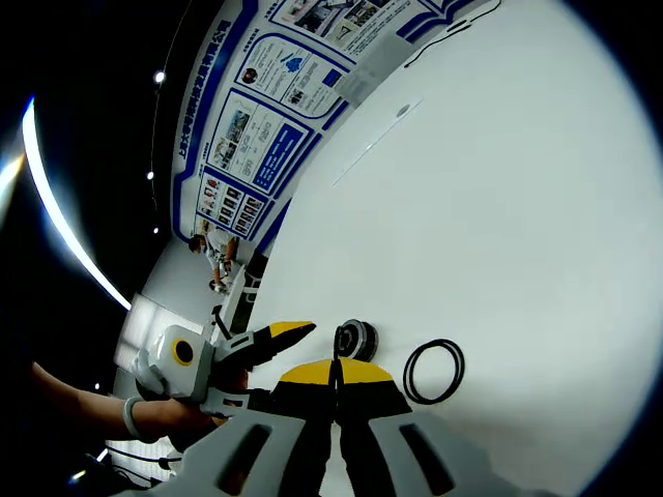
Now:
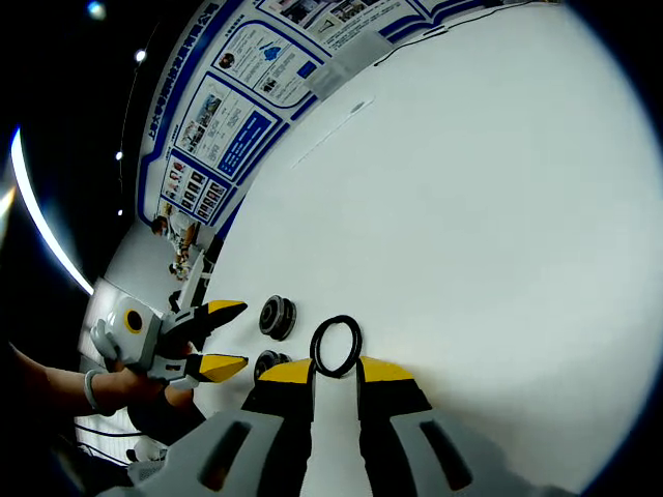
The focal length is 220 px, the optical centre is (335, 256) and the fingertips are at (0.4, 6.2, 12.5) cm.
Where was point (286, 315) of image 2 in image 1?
[368, 341]
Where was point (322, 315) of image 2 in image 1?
[413, 339]
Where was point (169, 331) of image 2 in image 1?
[224, 359]
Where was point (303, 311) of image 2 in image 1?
[386, 334]
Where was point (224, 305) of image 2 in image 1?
[289, 328]
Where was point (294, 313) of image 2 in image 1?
[376, 337]
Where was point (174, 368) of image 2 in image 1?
[234, 403]
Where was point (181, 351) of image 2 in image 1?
[239, 380]
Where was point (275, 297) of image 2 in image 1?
[352, 322]
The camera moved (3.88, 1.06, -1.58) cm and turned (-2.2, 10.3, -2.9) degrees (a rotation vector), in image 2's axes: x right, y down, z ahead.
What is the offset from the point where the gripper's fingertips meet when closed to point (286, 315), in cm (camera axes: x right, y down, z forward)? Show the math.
Same point in image 1: (368, 341)
Lens distortion: too large to triangulate
Depth by eye ≈ 19.7 cm
Right of the camera ≈ -4.6 cm
Down from the camera ≈ 5.6 cm
Offset = (right, down, depth) - fingertips = (-4.6, 5.6, 19.7) - (0.4, 6.2, 12.5) = (-5.0, -0.6, 7.2) cm
Would closing now pinch that exact spot? no
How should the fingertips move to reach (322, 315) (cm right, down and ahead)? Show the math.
Same point in image 1: (413, 339)
Lens distortion: too large to triangulate
Depth by eye ≈ 17.7 cm
Right of the camera ≈ -1.1 cm
Down from the camera ≈ 4.9 cm
Offset = (right, down, depth) - fingertips = (-1.1, 4.9, 17.7) - (0.4, 6.2, 12.5) = (-1.5, -1.3, 5.2) cm
Would closing now pinch that exact spot? no
